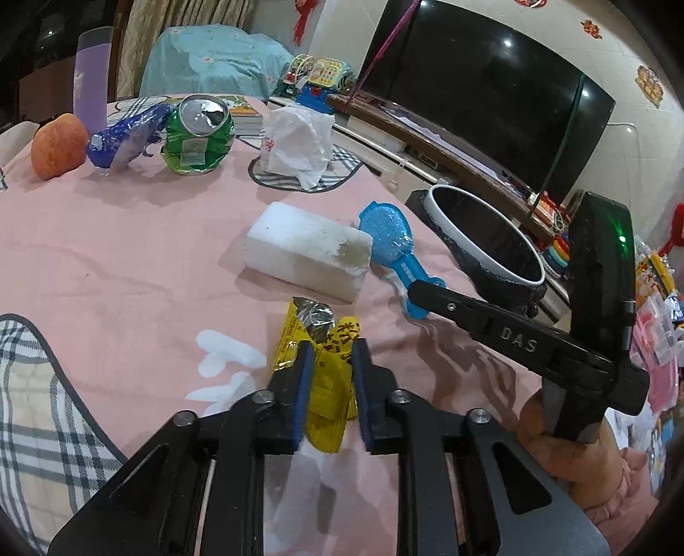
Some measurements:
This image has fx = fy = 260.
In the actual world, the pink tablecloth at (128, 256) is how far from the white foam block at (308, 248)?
about 13.1 centimetres
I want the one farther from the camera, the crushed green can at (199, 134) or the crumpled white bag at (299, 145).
the crumpled white bag
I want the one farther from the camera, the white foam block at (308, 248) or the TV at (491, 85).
the TV
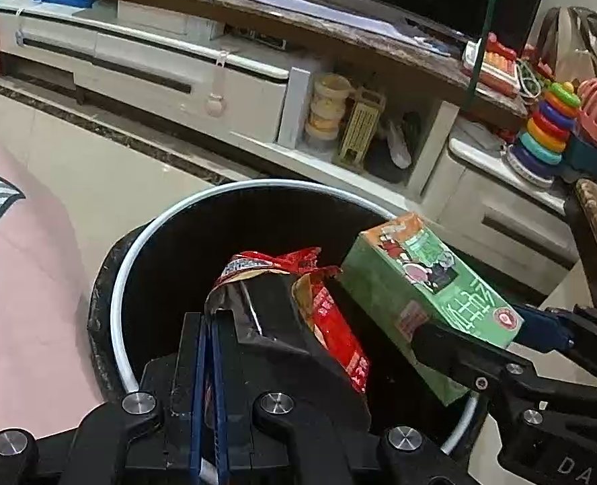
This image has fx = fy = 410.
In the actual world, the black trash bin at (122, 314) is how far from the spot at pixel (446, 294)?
about 14.7 centimetres
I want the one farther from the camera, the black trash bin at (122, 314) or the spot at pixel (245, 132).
the spot at pixel (245, 132)
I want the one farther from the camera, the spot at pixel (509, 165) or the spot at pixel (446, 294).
the spot at pixel (509, 165)
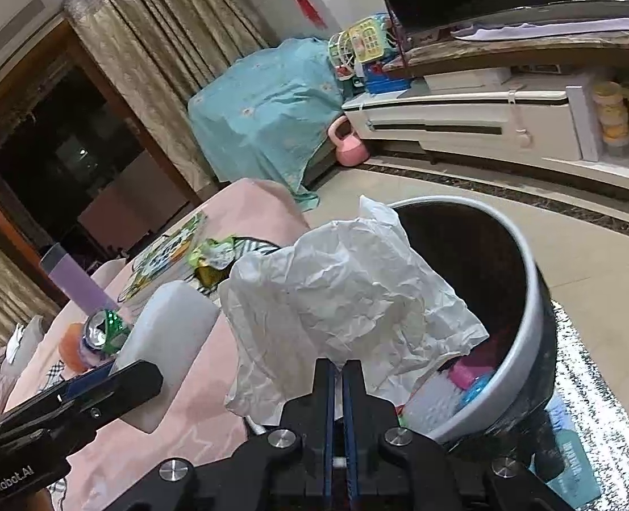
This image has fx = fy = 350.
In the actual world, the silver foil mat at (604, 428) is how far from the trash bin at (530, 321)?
about 31.2 centimetres
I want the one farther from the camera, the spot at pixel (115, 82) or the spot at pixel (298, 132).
the spot at pixel (115, 82)
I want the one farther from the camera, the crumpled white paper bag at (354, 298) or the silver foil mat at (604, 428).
the silver foil mat
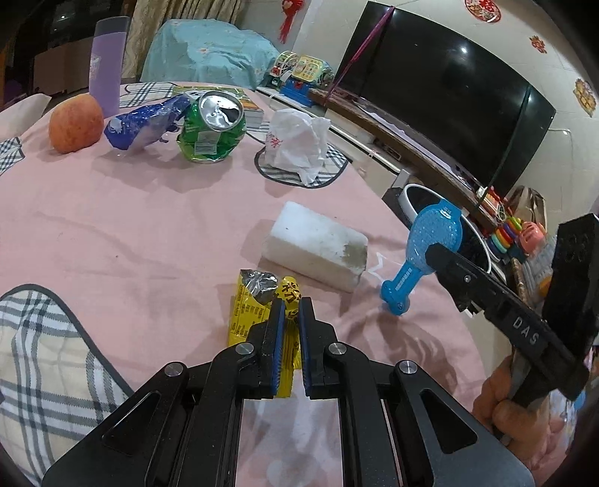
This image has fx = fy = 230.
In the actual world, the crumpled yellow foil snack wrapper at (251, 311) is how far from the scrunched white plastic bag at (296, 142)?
about 19.5 centimetres
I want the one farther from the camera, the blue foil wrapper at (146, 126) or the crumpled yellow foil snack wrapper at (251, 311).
the blue foil wrapper
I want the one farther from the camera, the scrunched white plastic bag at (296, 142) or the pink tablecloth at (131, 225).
the scrunched white plastic bag
